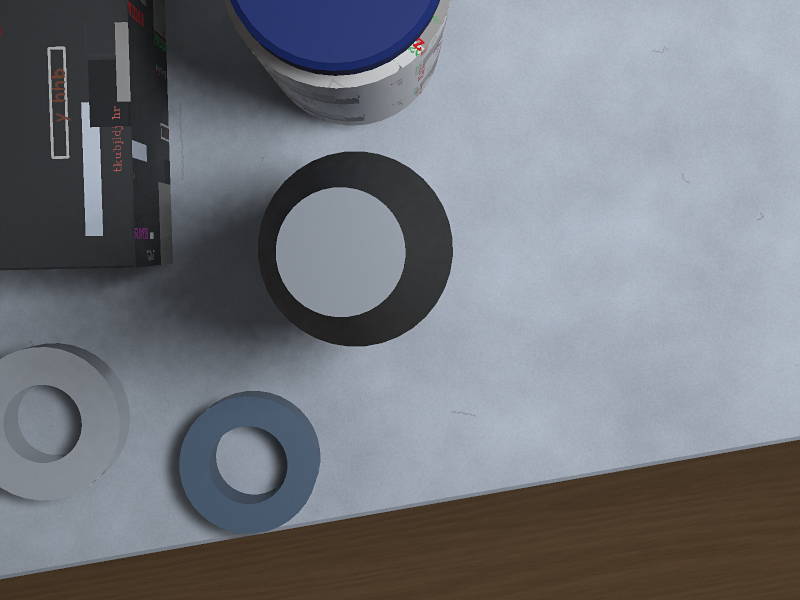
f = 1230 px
Of the two, the roll of tape located at (234, 502) and the bottle, which one is farther back?
Answer: The roll of tape
Looking at the picture, what's the actual width of the roll of tape located at (234, 502)?
Answer: 2.3 inches
Judging by the image, how wide do you think the bottle is?
Answer: 2.3 inches
The roll of tape located at (234, 502) to the bottle located at (355, 248), how far?
Answer: 9.6 inches
